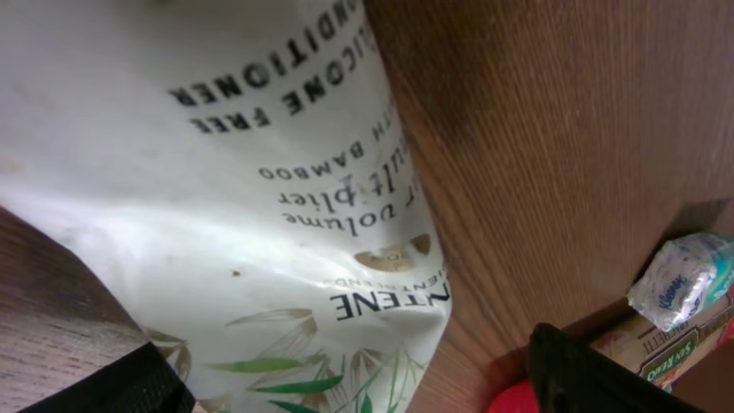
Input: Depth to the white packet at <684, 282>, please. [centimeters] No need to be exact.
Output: 22 centimetres.
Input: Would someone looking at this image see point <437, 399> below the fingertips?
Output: Yes.
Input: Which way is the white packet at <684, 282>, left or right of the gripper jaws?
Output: Right.
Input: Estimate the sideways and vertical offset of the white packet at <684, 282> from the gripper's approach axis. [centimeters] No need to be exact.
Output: 19 centimetres to the right; 6 centimetres down.
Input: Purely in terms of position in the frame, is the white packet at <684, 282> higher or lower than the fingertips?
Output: Higher.
